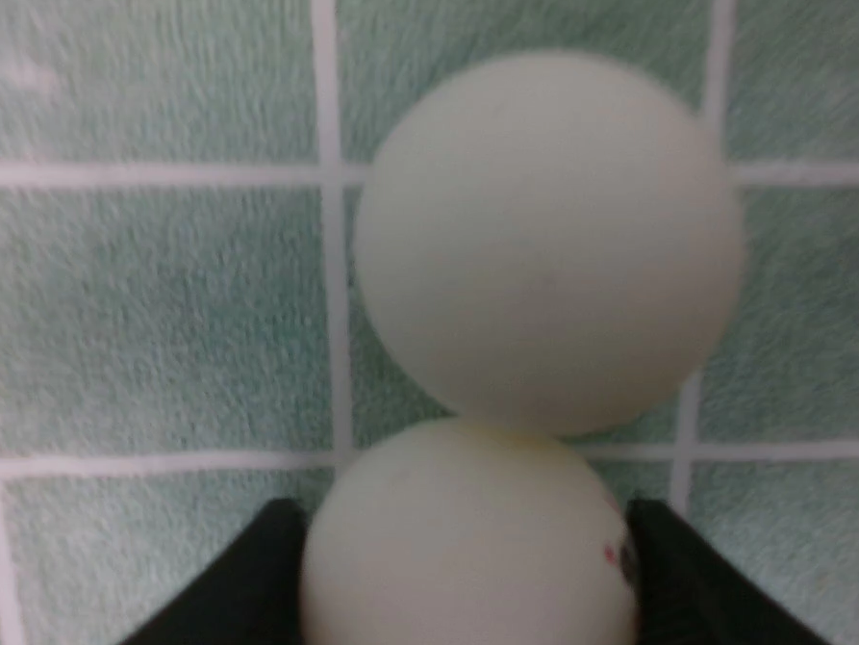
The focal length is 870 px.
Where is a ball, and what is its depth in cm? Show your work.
Location: (546, 235)
Edges: (359, 208), (740, 273)
Span in the image = √((740 - 359)² + (273 - 208)²) = 387 px
Actual span ≈ 4.3 cm
Depth = focal length × actual span / span in the image = 870 × 4.3 / 387 = 9.7 cm
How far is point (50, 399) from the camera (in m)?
0.119
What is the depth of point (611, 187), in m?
0.090
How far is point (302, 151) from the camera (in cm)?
11.2
